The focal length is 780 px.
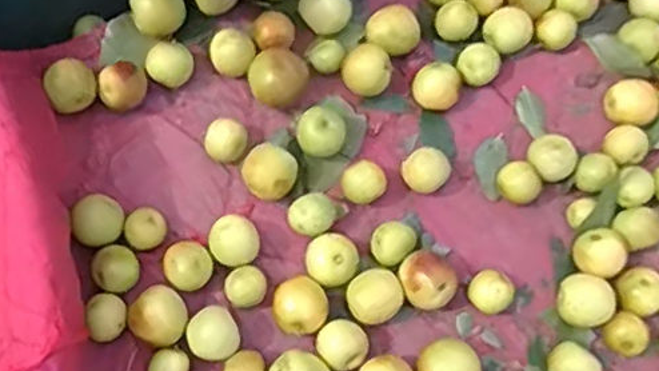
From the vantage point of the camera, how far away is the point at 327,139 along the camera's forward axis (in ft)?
1.715

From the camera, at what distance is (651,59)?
0.575 meters

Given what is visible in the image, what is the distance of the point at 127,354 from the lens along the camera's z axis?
0.489 m

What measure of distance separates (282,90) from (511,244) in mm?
189

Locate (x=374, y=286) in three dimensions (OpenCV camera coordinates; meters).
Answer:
(0.028, 0.064, 0.497)

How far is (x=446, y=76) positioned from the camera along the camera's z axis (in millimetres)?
549

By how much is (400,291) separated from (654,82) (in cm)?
24.5

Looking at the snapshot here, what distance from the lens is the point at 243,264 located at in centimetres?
49.9

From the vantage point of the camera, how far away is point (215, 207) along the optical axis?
537 mm

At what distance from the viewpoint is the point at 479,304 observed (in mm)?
513

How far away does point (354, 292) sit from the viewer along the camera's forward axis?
1.638ft

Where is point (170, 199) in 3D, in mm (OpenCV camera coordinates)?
(-110, 10, 534)

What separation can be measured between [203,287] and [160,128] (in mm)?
118

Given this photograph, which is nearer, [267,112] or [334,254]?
[334,254]

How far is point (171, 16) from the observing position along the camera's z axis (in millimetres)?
555

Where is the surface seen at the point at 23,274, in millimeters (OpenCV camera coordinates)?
(-169, 49, 423)

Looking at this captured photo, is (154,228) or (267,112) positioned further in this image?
(267,112)

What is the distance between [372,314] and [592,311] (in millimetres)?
144

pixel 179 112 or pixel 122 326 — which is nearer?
pixel 122 326

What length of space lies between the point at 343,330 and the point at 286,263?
0.061m

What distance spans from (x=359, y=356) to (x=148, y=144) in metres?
0.204
